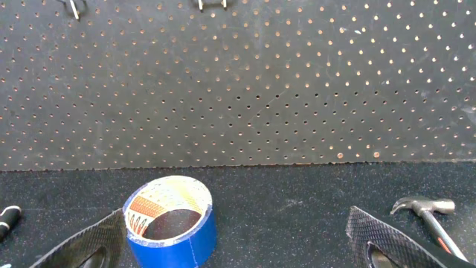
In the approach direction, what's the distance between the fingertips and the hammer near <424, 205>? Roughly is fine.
0.13 m
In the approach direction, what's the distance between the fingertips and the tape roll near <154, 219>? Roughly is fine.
0.13 m
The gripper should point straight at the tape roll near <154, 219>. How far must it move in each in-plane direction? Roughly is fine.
0.10 m left, then 0.15 m down
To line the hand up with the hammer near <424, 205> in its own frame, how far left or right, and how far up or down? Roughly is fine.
0.20 m right, then 0.12 m down
